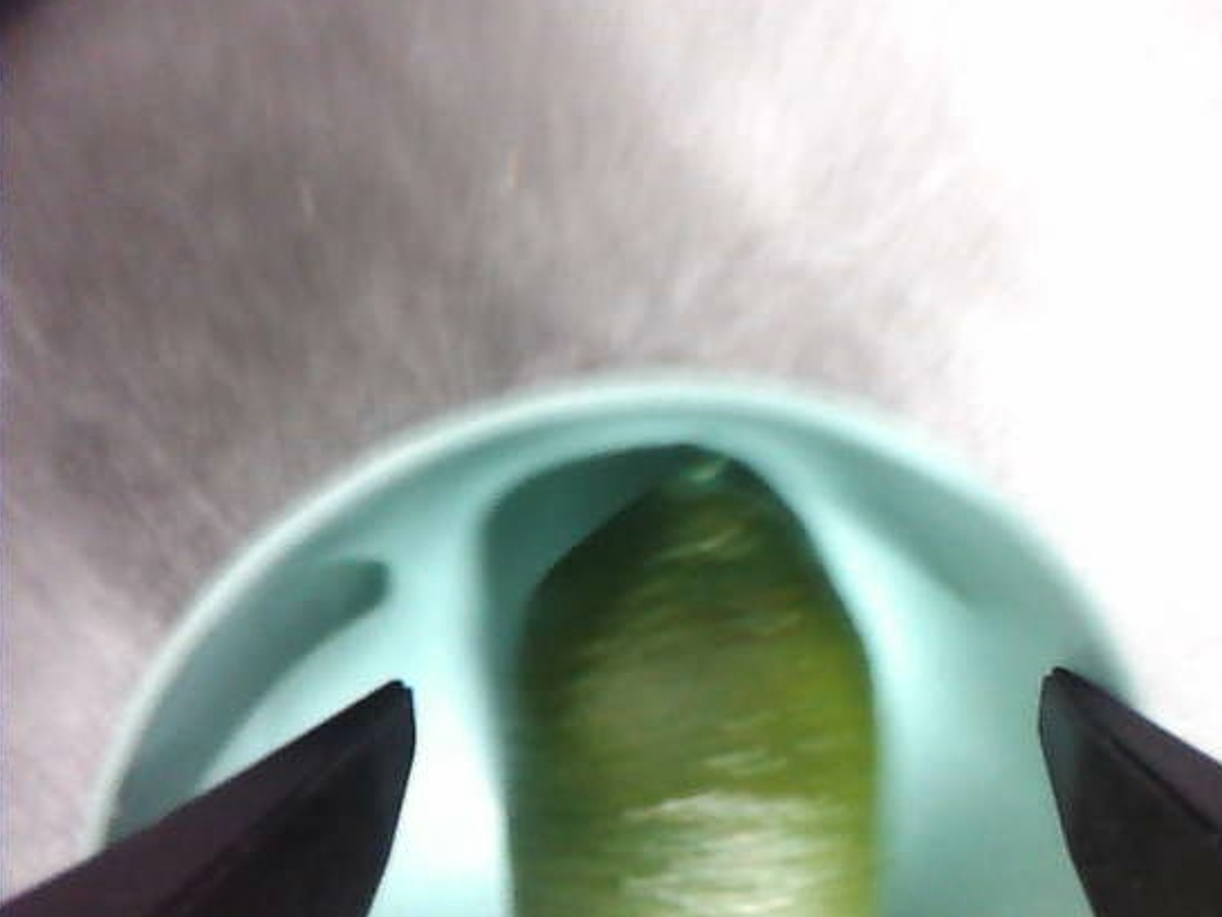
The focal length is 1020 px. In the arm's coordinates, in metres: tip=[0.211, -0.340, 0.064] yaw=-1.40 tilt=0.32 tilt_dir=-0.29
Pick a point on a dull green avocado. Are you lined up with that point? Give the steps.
Dull green avocado: at (693, 765)
Where the gripper would land: (734, 690)
Gap right in the image ≈ -0.006 m
Gap up in the image ≈ -0.009 m
Image right, in the arm's axes = (cos(yaw), sin(yaw)) = (cos(-1.40), sin(-1.40)) = (0.170, -0.985)
Image up, in the arm's axes = (-sin(yaw), cos(yaw)) = (0.985, 0.170)
Move = gap right * image right + gap up * image up = -0.006 * (0.170, -0.985) + (-0.009) * (0.985, 0.170) = (-0.010, 0.004) m
Goal = tip + move = (0.211, -0.340) + (-0.010, 0.004) = (0.201, -0.336) m
Distance to move = sqrt((-0.010)^2 + 0.004^2) = 0.011 m
Lined up (within 0.02 m)? 0.011 < 0.02, so yes
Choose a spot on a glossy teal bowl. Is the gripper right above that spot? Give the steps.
Glossy teal bowl: at (397, 575)
Where the gripper would land: (734, 690)
Gap right in the image ≈ -0.047 m
Gap up in the image ≈ 0.009 m
Image right, in the arm's axes = (cos(yaw), sin(yaw)) = (cos(-1.40), sin(-1.40)) = (0.170, -0.985)
Image up, in the arm's axes = (-sin(yaw), cos(yaw)) = (0.985, 0.170)
Move = gap right * image right + gap up * image up = -0.047 * (0.170, -0.985) + 0.009 * (0.985, 0.170) = (0.001, 0.048) m
Goal = tip + move = (0.211, -0.340) + (0.001, 0.048) = (0.212, -0.292) m
Distance to move = sqrt(0.001^2 + 0.048^2) = 0.048 m
Lined up (within 0.02 m)? 0.048 >= 0.02, so no
